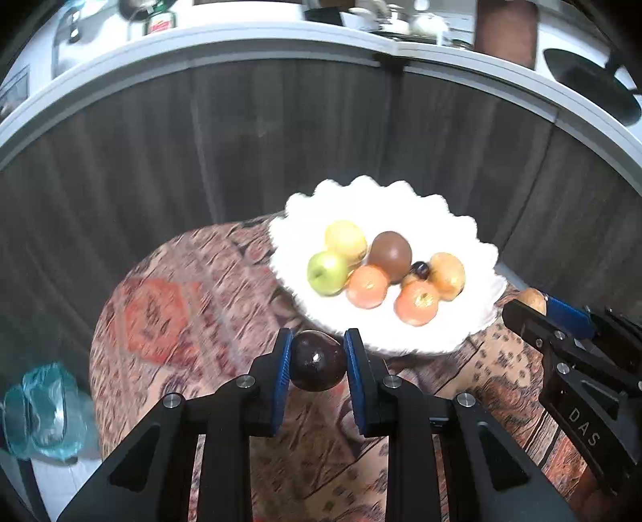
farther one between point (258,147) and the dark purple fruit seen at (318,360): point (258,147)
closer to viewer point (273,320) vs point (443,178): point (273,320)
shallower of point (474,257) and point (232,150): point (474,257)
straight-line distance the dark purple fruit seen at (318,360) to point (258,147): 427 millimetres
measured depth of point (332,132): 474 millimetres
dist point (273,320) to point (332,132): 422 millimetres
